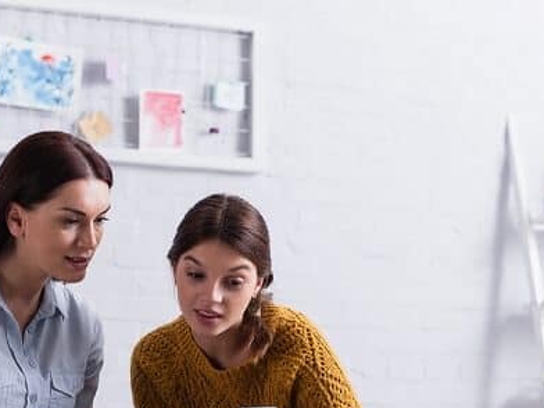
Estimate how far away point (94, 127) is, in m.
3.09
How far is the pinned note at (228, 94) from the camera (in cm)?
321.5
